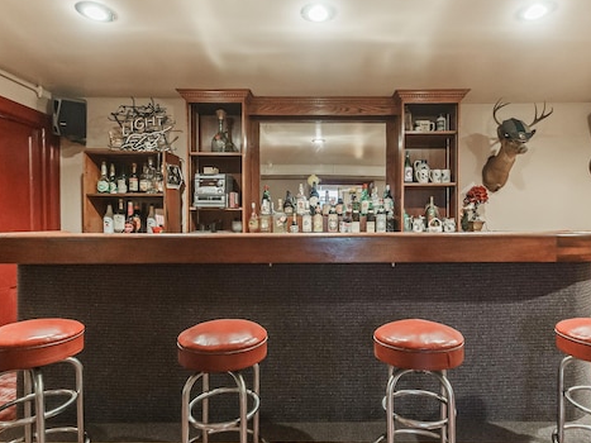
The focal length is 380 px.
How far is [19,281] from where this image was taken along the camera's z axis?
1.88 metres

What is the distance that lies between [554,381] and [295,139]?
3.00m

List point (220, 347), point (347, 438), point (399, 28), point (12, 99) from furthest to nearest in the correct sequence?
point (12, 99) > point (399, 28) > point (347, 438) > point (220, 347)

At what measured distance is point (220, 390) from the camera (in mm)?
1469

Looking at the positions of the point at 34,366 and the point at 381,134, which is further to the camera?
the point at 381,134

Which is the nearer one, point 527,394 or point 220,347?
point 220,347

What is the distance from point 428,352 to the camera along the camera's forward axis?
125cm

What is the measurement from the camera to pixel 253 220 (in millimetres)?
3738

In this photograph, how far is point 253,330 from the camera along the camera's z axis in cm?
141

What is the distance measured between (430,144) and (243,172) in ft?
6.29

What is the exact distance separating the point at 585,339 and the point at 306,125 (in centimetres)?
311

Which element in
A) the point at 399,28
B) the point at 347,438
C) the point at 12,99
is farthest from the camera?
the point at 12,99

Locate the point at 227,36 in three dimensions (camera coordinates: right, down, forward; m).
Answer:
(-0.45, -1.24, 2.61)

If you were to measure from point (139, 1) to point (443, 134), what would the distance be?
8.60 ft

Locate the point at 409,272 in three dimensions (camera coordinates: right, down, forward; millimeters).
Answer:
(541, 243, 1754)

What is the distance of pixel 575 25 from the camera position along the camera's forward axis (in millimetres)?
2319

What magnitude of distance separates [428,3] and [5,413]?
335 centimetres

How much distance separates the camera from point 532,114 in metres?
3.85

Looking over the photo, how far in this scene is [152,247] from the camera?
165 centimetres

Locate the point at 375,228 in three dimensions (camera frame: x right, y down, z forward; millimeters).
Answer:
(786, 71, 3662)

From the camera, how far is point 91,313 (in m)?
1.86

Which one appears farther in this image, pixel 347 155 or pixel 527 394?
pixel 347 155

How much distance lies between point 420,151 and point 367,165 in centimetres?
58
